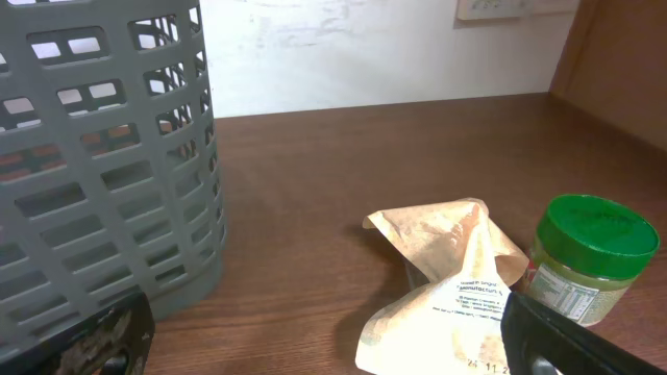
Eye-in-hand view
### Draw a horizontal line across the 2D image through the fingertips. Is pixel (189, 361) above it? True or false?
False.

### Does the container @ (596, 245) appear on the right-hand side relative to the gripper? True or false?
True.

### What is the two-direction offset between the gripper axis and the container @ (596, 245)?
The gripper should go 6.8 in to the right and 2.1 in down.

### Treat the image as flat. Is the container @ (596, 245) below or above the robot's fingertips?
In the image, the container @ (596, 245) is above the robot's fingertips.

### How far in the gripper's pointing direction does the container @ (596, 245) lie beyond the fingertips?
4.4 in more.

